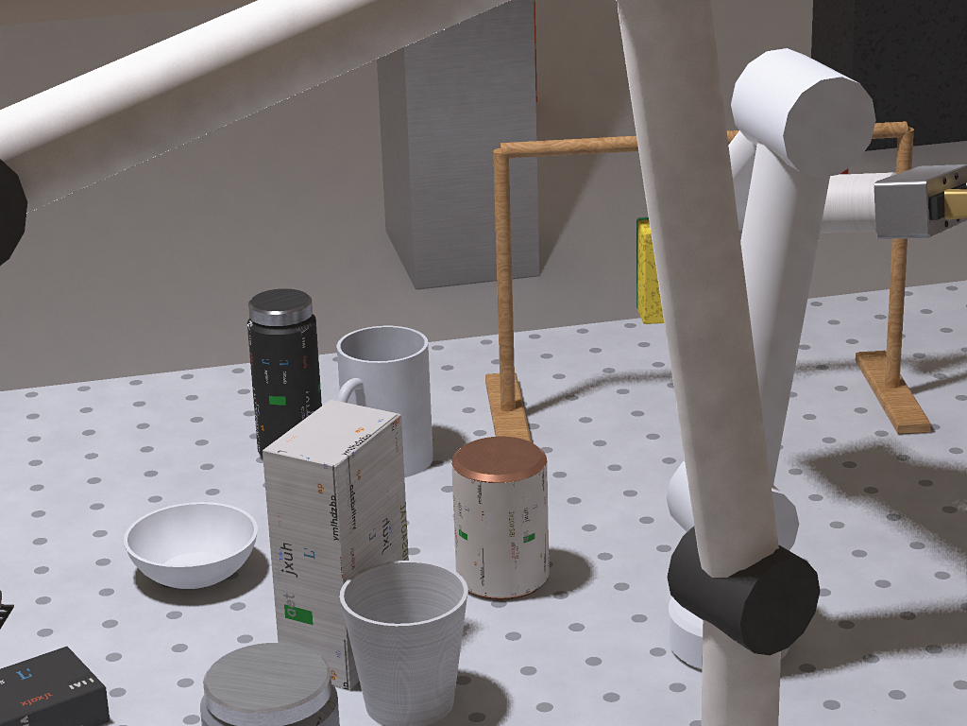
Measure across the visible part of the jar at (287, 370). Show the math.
Real size ≈ 5.9 cm
Edges: (251, 374), (319, 368)
Size in pixels = √((319 − 251)² + (374 − 368)²) = 68 px
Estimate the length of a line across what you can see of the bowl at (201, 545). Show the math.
Real size ≈ 10.7 cm
Edges: (124, 545), (253, 545)
Size in pixels = 253 − 124 = 129 px
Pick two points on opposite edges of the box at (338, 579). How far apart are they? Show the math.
Real size ≈ 21.0 cm
Edges: (330, 400), (344, 688)
Size in pixels = √((344 − 330)² + (688 − 400)²) = 288 px
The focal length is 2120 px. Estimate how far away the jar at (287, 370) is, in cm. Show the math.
Depth = focal length × real size / size in pixels = 2120 × 5.9 / 68 = 183.9 cm
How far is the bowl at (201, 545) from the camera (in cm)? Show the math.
Depth = focal length × real size / size in pixels = 2120 × 10.7 / 129 = 175.8 cm
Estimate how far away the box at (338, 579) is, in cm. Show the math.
Depth = focal length × real size / size in pixels = 2120 × 21.0 / 288 = 154.6 cm
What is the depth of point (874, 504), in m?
1.78
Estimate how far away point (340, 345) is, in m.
1.84
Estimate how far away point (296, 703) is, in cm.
132.3
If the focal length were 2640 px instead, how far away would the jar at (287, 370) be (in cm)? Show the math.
Depth = focal length × real size / size in pixels = 2640 × 5.9 / 68 = 229.1 cm
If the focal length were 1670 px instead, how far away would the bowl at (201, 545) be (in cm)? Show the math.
Depth = focal length × real size / size in pixels = 1670 × 10.7 / 129 = 138.5 cm
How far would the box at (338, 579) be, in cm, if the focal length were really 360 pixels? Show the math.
Depth = focal length × real size / size in pixels = 360 × 21.0 / 288 = 26.2 cm
